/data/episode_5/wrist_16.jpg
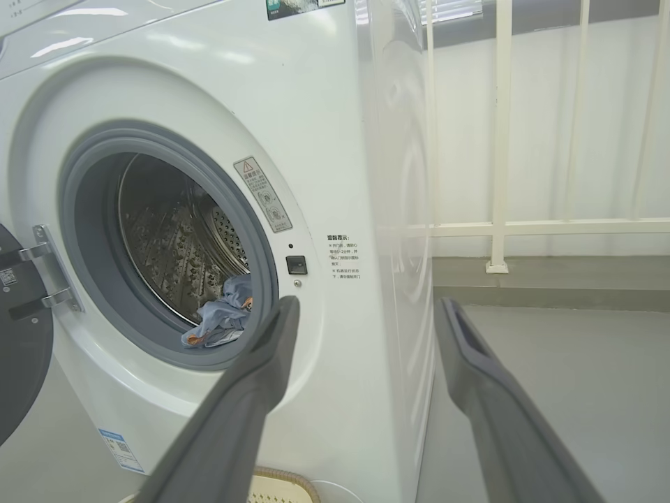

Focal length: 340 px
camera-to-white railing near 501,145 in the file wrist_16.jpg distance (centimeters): 106
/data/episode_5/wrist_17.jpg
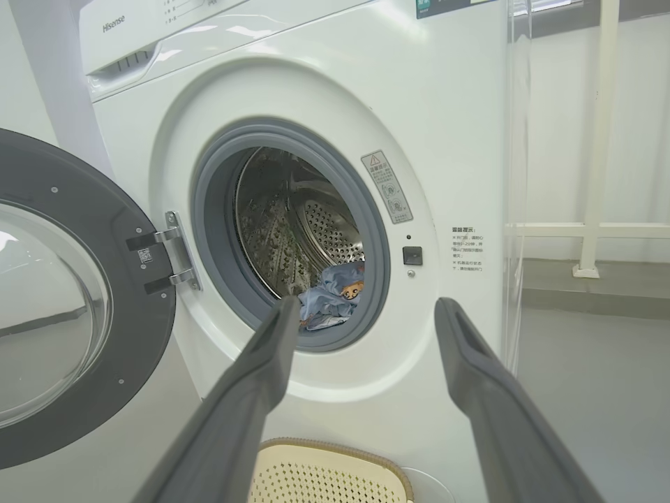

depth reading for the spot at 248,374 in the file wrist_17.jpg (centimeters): 8
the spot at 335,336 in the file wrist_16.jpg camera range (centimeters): 37
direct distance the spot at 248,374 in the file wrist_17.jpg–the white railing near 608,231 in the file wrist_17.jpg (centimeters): 127
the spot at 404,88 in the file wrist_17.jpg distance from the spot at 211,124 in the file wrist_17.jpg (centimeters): 27
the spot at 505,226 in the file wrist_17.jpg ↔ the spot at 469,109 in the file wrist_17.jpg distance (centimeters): 11
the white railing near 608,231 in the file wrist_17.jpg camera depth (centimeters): 101
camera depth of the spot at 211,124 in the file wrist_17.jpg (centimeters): 47
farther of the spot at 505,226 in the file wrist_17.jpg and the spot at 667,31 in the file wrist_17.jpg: spot at 667,31 in the file wrist_17.jpg
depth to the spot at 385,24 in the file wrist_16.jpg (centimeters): 32
